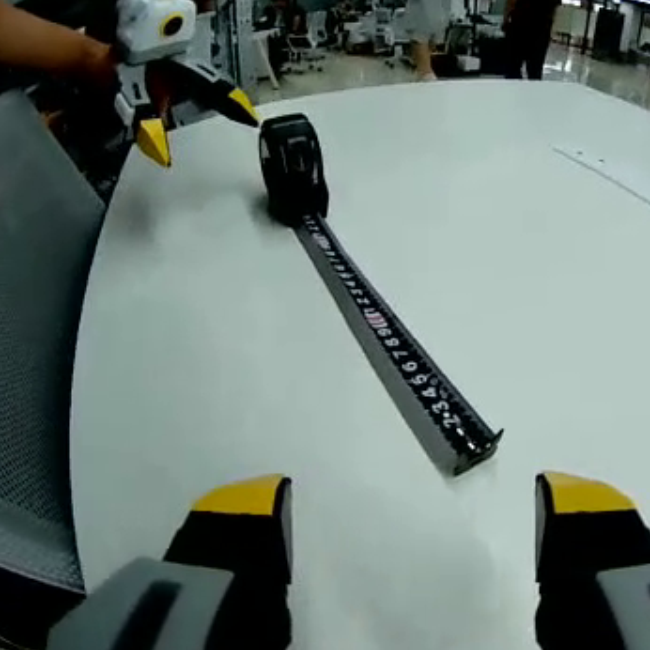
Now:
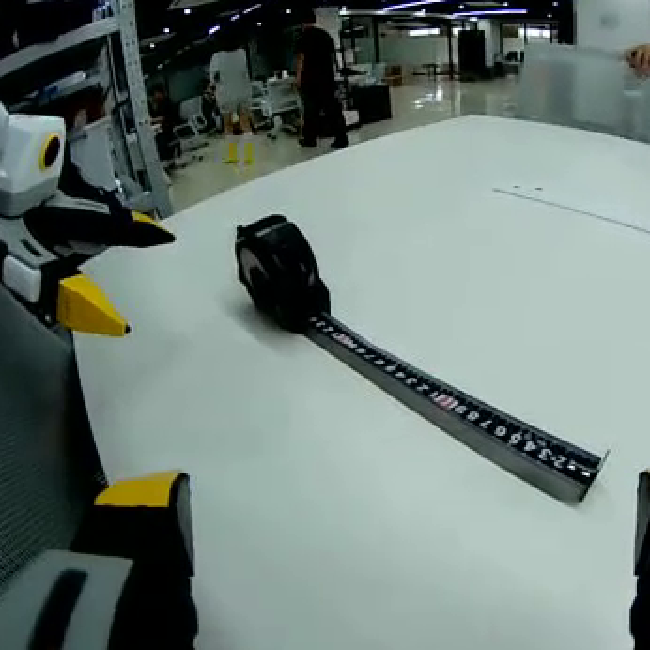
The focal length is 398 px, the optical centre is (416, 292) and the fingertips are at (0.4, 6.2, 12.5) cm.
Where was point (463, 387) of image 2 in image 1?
[399, 313]
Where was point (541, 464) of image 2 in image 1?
[429, 417]
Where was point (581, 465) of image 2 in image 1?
[470, 435]
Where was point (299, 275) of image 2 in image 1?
[298, 170]
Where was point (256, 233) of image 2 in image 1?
[273, 125]
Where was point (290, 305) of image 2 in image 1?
[286, 197]
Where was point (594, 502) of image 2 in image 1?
[474, 482]
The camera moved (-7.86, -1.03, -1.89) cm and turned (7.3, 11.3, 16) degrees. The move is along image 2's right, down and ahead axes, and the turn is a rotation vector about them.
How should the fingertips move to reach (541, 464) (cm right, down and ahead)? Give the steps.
Same point in image 1: (429, 417)
Lens distortion: too large to triangulate
Depth by eye ~ 19.6 cm
Right of the camera ~ 6.9 cm
Down from the camera ~ 9.5 cm
From the fingertips = (right, down, depth) - fingertips = (6.9, 9.5, 19.6) - (0.4, 6.2, 12.5) = (6.5, 3.3, 7.1) cm
Would closing now pinch that exact spot? no
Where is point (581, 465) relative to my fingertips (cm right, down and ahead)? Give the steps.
Same point in image 1: (470, 435)
Lens distortion: too large to triangulate
Depth by eye ~ 19.0 cm
Right of the camera ~ 9.1 cm
Down from the camera ~ 9.5 cm
From the fingertips = (right, down, depth) - fingertips = (9.1, 9.5, 19.0) - (0.4, 6.2, 12.5) = (8.7, 3.3, 6.5) cm
Would closing now pinch that exact spot? no
